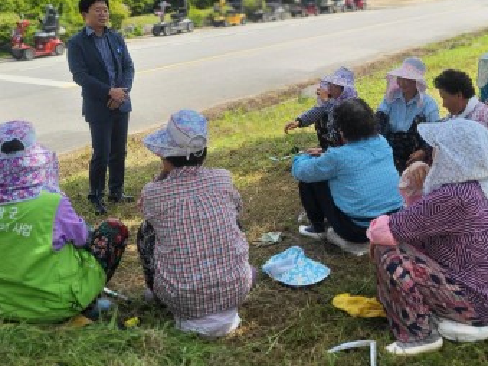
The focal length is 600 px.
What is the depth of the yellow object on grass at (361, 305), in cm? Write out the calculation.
Edges: (331, 302), (384, 310)
Real size: about 27.5 cm
Size in pixels = sqrt((384 - 331)^2 + (310 - 302)^2) = 54 px
Depth = focal length * real size / size in pixels = 600 * 27.5 / 54 = 305.6 cm
